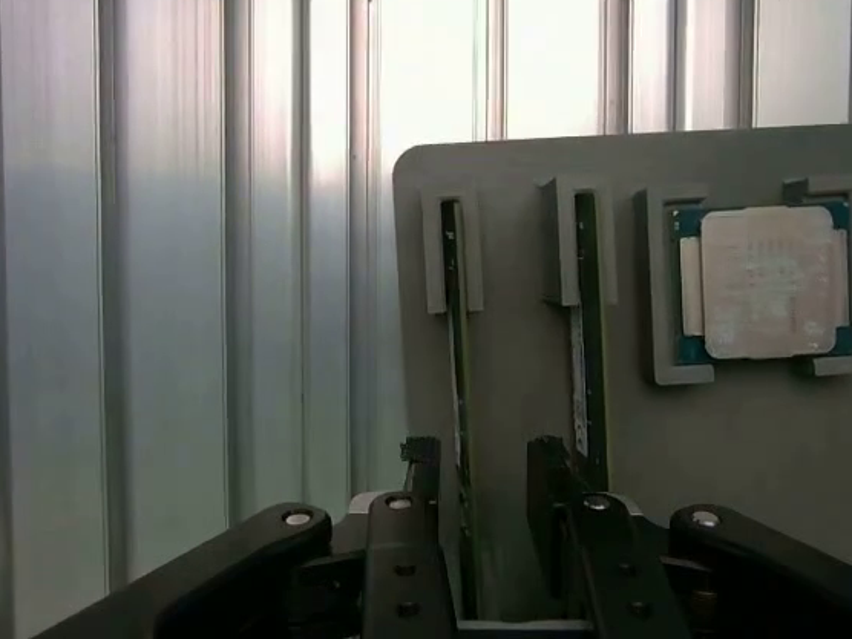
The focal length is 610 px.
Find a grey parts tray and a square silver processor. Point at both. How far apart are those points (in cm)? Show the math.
Grey parts tray: pixel (817, 448), depth ~ 18.6 cm
Square silver processor: pixel (776, 294), depth ~ 17.2 cm
Difference across the image ~ 5.2 cm
Depth difference = 18.6 - 17.2 = 1.4 cm
Total distance = sqrt(difference across the image**2 + depth difference**2) = sqrt(5.2**2 + 1.4**2) = 5.4 cm
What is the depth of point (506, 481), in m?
0.184
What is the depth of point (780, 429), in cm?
18.5
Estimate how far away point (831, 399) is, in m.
0.185
